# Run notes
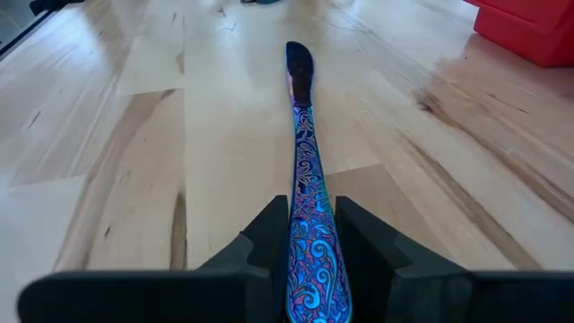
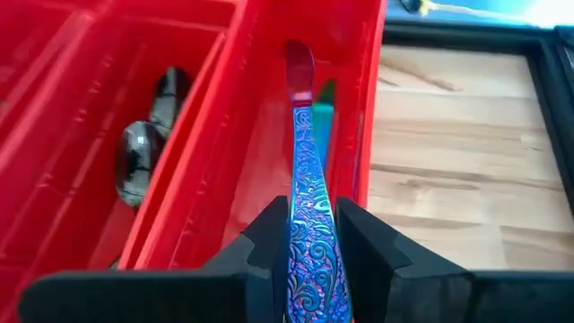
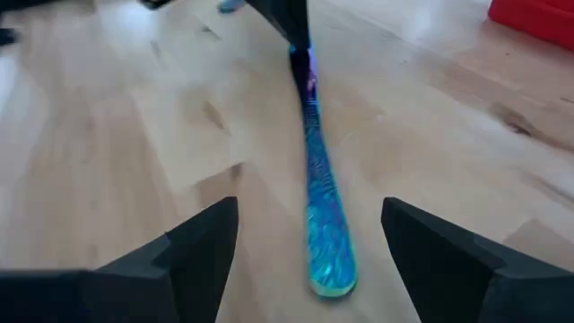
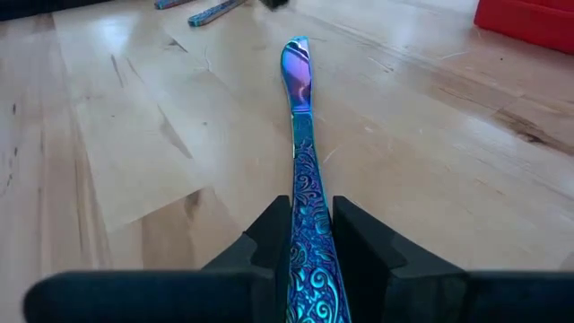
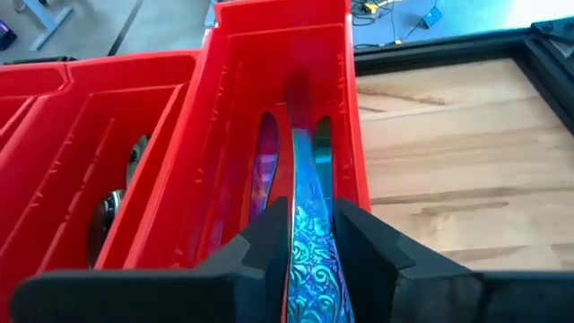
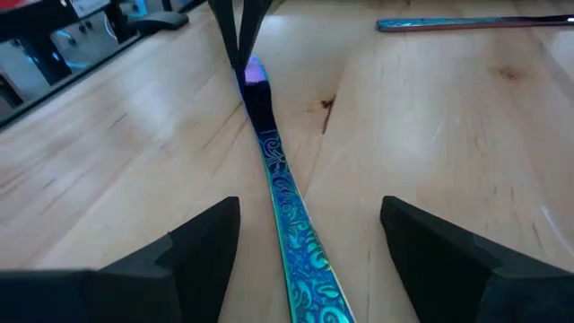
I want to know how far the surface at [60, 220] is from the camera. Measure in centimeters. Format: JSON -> {"answer_cm": 11}
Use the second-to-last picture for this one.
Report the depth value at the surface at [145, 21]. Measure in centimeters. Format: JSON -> {"answer_cm": 253}
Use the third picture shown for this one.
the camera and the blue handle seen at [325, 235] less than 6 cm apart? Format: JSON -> {"answer": false}
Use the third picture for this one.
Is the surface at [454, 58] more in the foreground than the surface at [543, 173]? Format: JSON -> {"answer": false}
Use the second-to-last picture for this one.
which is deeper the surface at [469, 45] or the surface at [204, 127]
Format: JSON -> {"answer": "surface at [469, 45]"}
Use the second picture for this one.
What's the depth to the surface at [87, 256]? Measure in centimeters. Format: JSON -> {"answer_cm": 21}
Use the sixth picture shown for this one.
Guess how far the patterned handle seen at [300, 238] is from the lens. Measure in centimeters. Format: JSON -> {"answer_cm": 9}
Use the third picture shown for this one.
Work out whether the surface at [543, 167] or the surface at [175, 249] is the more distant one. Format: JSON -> {"answer": "surface at [543, 167]"}
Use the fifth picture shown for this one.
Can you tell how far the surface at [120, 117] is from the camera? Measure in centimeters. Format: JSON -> {"answer_cm": 24}
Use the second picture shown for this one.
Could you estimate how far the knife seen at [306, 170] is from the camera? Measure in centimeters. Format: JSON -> {"answer_cm": 12}
